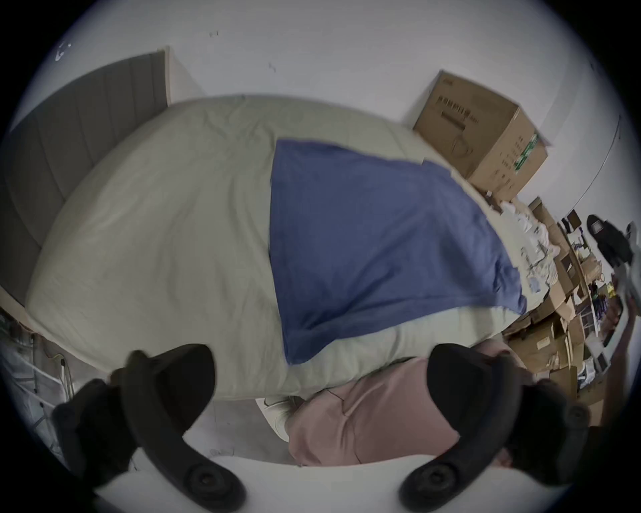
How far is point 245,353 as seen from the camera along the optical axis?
16.3cm

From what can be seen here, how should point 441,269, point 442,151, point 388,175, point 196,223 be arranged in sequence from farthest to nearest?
point 442,151 → point 388,175 → point 441,269 → point 196,223

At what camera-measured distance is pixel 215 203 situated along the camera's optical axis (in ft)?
0.846

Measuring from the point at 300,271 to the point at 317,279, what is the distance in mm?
23

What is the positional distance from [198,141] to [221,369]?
495 millimetres

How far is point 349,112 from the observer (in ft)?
2.465

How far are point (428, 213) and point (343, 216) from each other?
0.712 feet

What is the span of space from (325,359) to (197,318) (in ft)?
0.472

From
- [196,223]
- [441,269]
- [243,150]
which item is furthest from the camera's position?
[243,150]

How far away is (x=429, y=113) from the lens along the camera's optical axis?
815 millimetres

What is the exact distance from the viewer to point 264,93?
732mm

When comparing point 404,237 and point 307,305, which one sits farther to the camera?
point 404,237

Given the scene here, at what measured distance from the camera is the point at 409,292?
0.250 m

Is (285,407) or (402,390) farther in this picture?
(285,407)

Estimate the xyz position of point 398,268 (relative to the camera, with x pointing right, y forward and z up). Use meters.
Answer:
(0.115, 0.267, -0.016)

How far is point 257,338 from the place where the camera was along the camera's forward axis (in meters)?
0.174

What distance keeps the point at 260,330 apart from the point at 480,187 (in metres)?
1.092

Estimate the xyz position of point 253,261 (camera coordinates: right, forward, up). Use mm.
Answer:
(-82, 222, -4)

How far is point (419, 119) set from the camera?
90.8 centimetres

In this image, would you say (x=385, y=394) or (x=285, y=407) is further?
(x=285, y=407)

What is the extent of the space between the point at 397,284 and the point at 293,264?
0.478ft

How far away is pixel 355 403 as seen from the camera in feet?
0.549

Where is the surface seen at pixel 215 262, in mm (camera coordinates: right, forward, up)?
(-128, 208, -6)
